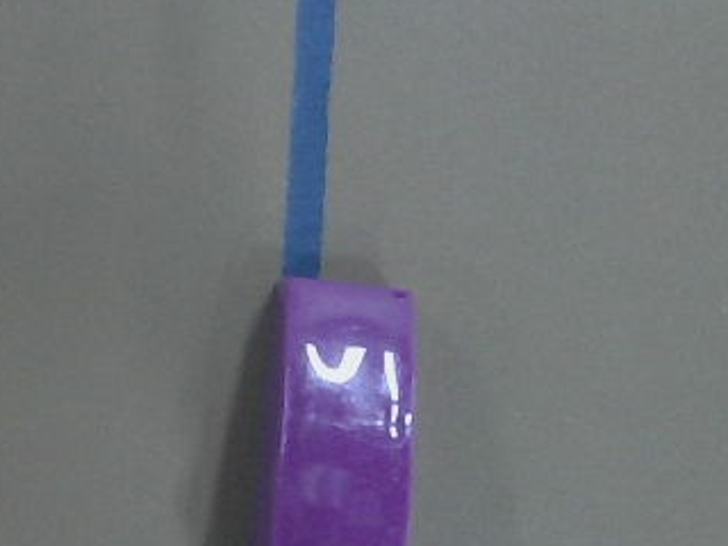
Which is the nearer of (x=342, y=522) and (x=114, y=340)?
(x=342, y=522)

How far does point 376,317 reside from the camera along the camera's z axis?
24.9 cm

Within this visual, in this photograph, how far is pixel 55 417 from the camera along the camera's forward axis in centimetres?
25.6

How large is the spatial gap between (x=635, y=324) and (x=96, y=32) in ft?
0.520

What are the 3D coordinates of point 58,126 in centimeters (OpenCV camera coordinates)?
(-7.6, -3.6, 25.8)

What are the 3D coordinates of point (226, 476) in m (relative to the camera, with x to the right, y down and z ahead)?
(-0.035, 0.051, 0.264)

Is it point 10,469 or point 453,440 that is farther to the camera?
point 453,440

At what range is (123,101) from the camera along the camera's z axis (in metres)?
0.262

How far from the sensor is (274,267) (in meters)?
0.268

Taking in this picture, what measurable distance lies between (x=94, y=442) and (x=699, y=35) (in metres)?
0.191

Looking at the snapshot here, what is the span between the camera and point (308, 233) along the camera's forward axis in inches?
10.64

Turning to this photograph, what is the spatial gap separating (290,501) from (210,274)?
6.4 cm

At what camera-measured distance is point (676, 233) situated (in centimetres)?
29.1

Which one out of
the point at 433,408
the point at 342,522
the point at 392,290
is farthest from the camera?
the point at 433,408

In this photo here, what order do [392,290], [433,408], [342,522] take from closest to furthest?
1. [342,522]
2. [392,290]
3. [433,408]

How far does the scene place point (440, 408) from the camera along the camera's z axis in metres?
0.276

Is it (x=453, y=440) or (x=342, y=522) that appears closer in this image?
(x=342, y=522)

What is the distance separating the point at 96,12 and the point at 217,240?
64 millimetres

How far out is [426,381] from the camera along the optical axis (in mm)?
275

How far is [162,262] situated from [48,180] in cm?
3.4

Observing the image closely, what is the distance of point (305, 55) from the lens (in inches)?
10.69

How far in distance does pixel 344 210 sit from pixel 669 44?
9.8 centimetres

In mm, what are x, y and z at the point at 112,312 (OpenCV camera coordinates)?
(-63, 10, 259)
